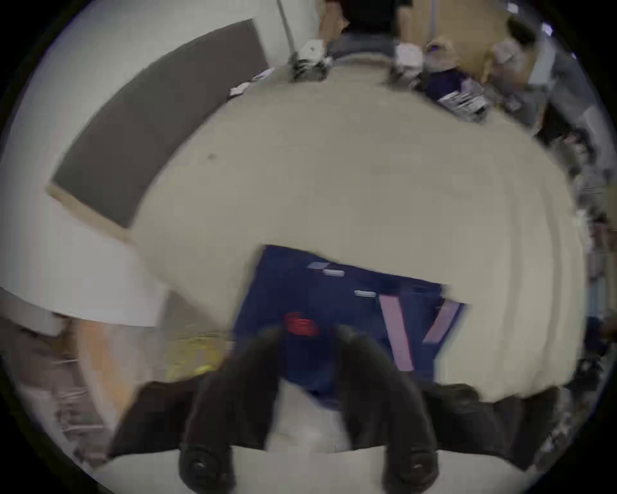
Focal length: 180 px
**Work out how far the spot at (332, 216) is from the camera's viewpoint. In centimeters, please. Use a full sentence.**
In camera coordinates, the spot at (332, 216) has a depth of 32.5 cm.

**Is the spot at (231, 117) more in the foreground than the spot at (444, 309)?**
No

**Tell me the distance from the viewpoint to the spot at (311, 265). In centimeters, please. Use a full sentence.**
The estimated depth of the spot at (311, 265) from the camera is 28.9 cm.

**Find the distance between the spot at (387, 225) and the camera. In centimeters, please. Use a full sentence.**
The photo places the spot at (387, 225) at a depth of 30.7 cm.

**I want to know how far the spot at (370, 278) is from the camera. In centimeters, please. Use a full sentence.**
As far as I can tell, the spot at (370, 278) is 26.9 cm from the camera.

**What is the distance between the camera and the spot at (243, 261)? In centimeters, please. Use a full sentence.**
The camera sees the spot at (243, 261) at a depth of 31.1 cm.

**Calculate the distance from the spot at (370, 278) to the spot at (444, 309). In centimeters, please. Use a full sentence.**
The real-world distance between the spot at (370, 278) and the spot at (444, 309) is approximately 13.7 cm.

